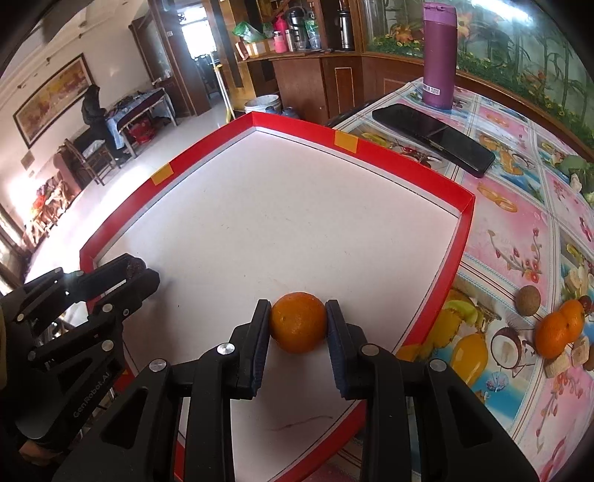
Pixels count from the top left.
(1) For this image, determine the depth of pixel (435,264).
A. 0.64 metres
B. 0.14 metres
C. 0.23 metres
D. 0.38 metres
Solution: B.
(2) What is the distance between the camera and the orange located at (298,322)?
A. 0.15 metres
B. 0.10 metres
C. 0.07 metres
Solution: B.
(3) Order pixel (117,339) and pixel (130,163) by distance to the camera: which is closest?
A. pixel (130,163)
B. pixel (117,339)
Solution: B.
